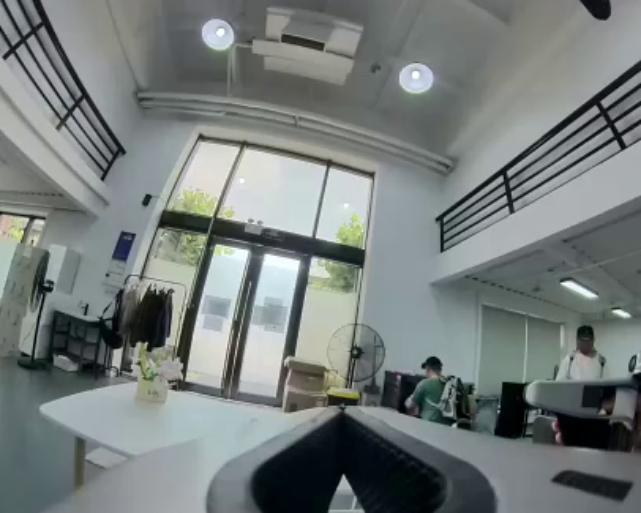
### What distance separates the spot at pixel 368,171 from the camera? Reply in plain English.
From the lens, the spot at pixel 368,171 is about 464 centimetres away.

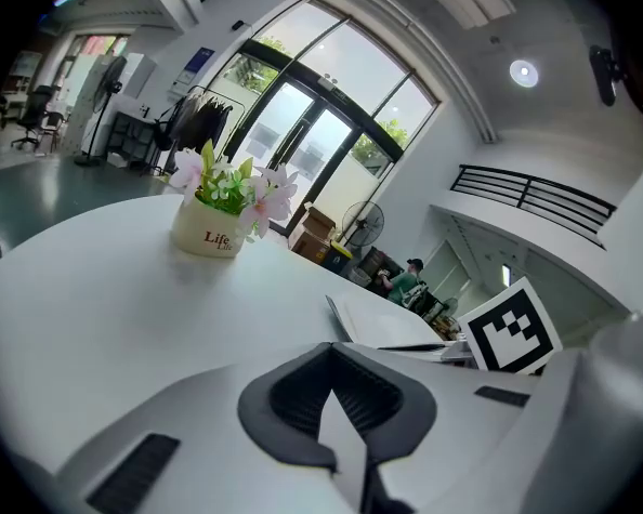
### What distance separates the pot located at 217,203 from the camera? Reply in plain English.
From the lens, the pot located at 217,203 is about 22 centimetres away.

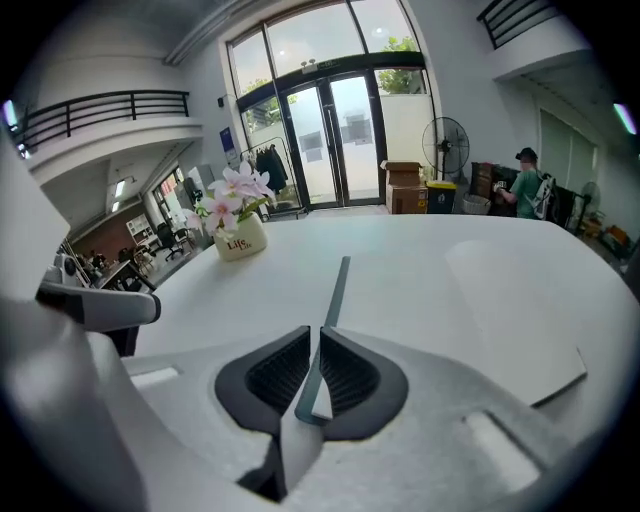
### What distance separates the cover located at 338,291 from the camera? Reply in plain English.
From the lens, the cover located at 338,291 is about 19 centimetres away.

